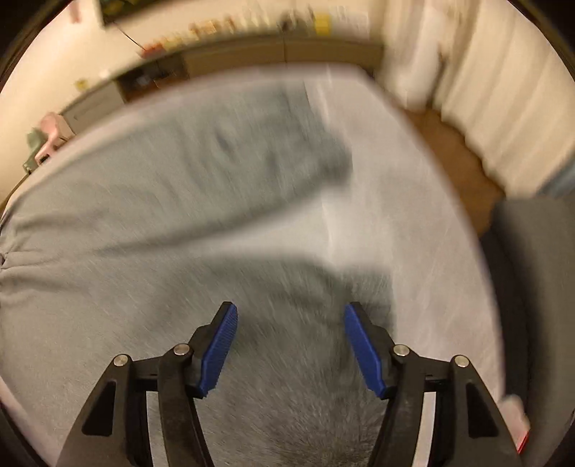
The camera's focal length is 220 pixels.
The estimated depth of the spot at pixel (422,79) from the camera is 88.9 centimetres.
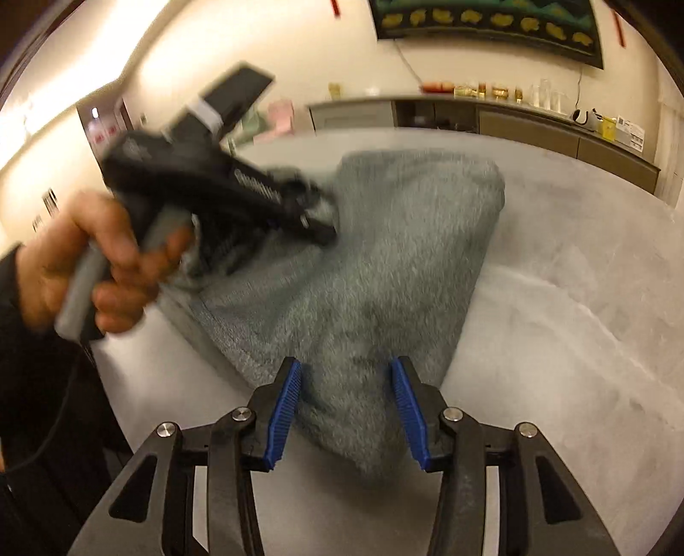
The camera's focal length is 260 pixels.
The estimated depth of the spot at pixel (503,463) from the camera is 6.0 centimetres.
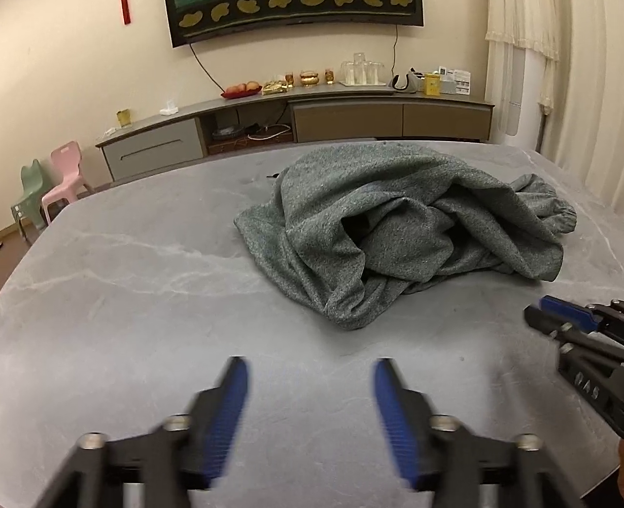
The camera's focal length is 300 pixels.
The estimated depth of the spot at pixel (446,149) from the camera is 62.2 centimetres.
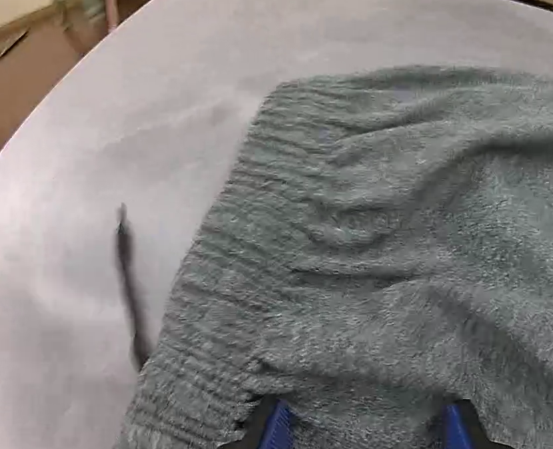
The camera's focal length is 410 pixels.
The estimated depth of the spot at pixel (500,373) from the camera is 10.8 centimetres.
